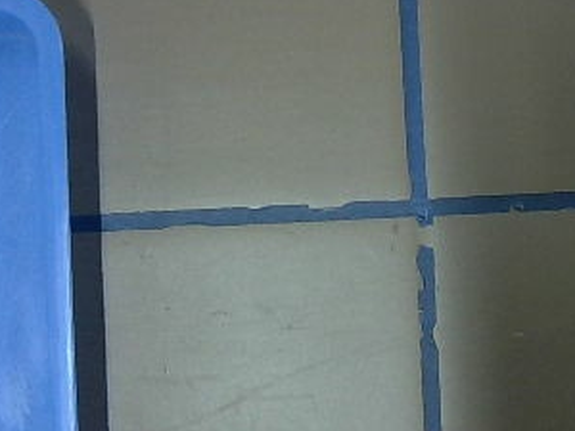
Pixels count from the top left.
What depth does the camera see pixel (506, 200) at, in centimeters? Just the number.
48.2
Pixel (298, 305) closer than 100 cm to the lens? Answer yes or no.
yes
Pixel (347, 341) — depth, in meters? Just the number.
0.504
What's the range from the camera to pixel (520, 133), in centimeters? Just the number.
47.6
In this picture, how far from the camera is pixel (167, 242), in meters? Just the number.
0.515
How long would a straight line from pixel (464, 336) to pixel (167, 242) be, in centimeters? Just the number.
17.6
